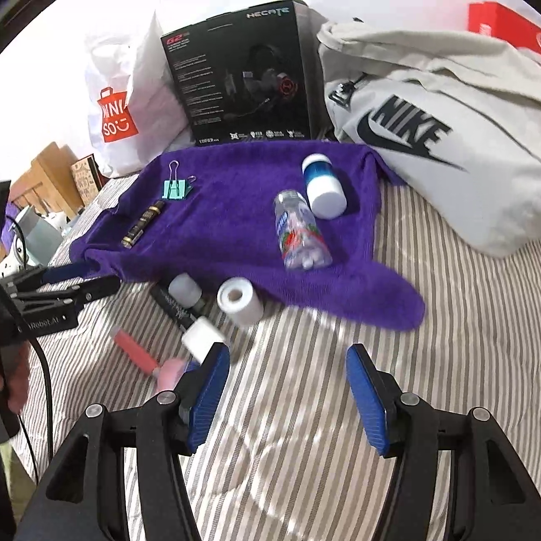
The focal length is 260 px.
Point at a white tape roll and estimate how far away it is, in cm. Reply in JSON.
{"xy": [240, 301], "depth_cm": 18.5}
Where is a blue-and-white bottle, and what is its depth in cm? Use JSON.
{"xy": [321, 183], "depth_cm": 23.2}
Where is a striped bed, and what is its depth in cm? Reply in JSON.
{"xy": [450, 333], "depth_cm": 17.5}
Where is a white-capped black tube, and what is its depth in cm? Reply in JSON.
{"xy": [183, 304], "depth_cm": 20.4}
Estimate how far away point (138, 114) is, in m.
0.288
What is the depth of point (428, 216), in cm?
24.5
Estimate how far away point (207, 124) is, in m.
0.355
